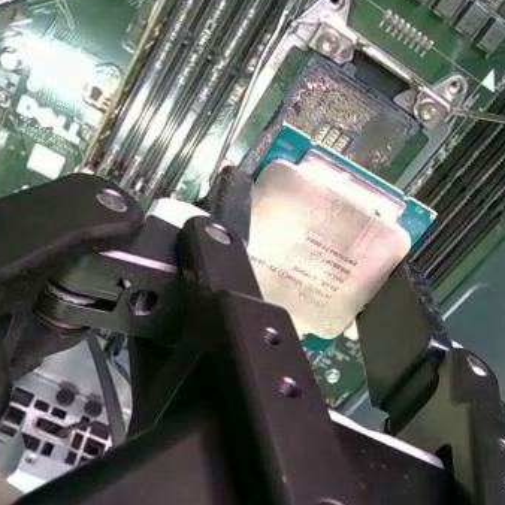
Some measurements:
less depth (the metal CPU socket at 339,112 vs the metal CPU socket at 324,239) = metal CPU socket at 324,239
